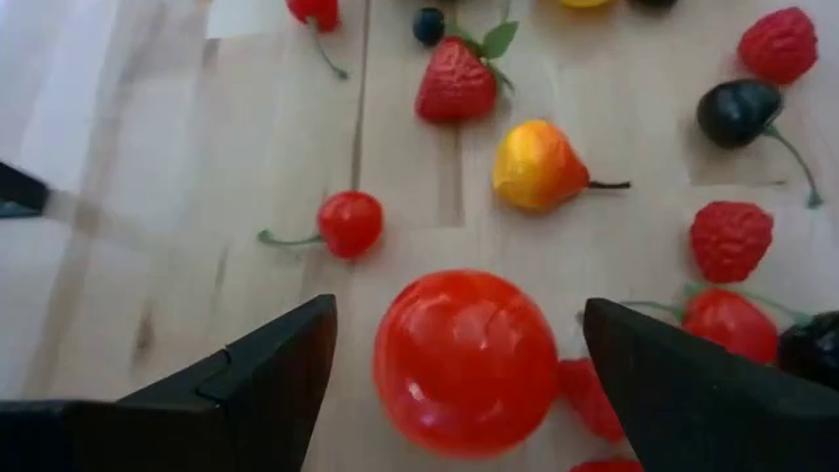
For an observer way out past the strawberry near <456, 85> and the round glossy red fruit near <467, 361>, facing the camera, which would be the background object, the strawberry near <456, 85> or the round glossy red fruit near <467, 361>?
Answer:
The round glossy red fruit
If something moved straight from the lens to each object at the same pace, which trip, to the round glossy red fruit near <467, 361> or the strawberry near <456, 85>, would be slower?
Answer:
The strawberry
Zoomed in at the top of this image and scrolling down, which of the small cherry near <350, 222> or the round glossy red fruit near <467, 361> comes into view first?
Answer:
The small cherry
